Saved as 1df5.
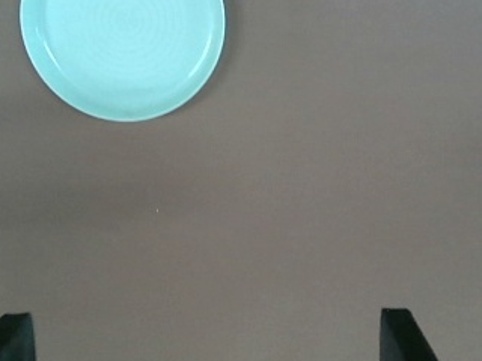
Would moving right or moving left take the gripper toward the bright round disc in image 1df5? left
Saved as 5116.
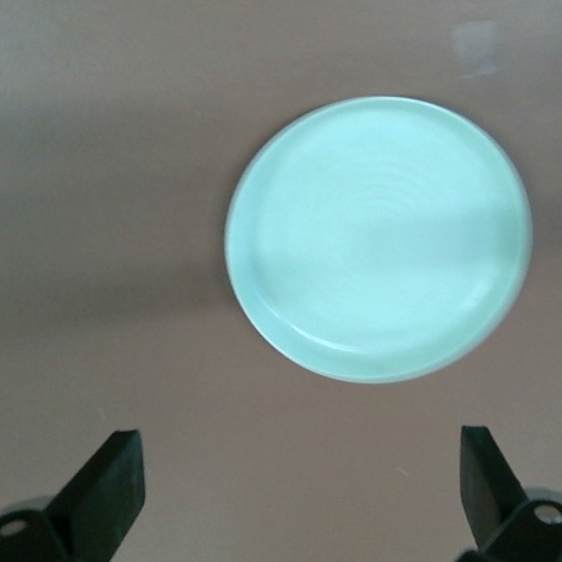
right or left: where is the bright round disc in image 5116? right
